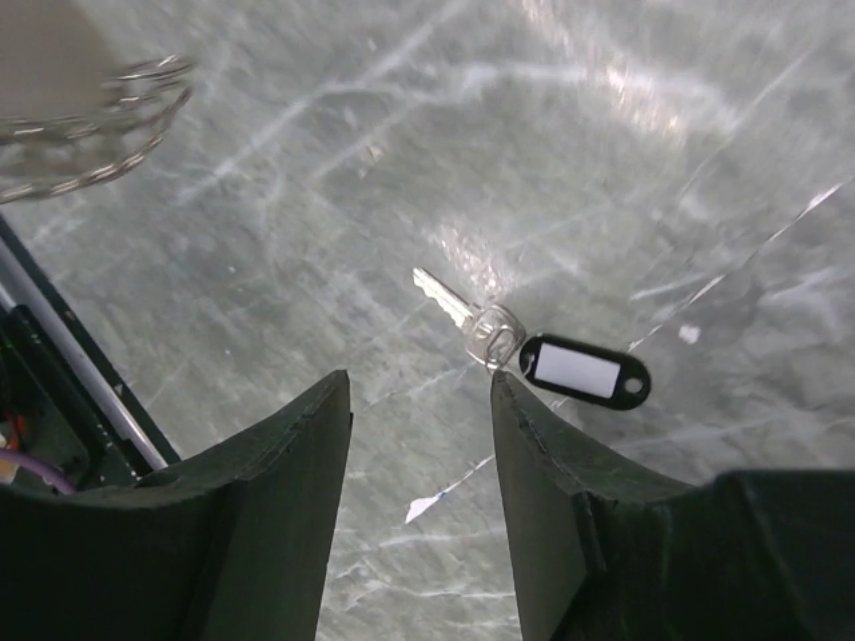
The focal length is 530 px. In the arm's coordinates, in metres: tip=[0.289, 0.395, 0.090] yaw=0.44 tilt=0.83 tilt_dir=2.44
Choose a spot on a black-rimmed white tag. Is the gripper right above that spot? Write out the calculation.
Black-rimmed white tag: at (595, 374)
Where the gripper would land: (498, 341)
Offset right in the image: about 0.038 m
Offset up in the image: about -0.010 m
Image right, in the arm's axes = (cos(yaw), sin(yaw)) = (cos(0.44), sin(0.44)) = (0.905, 0.426)
Image up, in the arm's axes = (-sin(yaw), cos(yaw)) = (-0.426, 0.905)
Move = offset right * image right + offset up * image up = 0.038 * (0.905, 0.426) + (-0.010) * (-0.426, 0.905) = (0.039, 0.007) m
Goal = tip + move = (0.289, 0.395) + (0.039, 0.007) = (0.328, 0.402) m
Distance to move = sqrt(0.039^2 + 0.007^2) = 0.040 m
Lined up (within 0.02 m)? 0.040 >= 0.02, so no
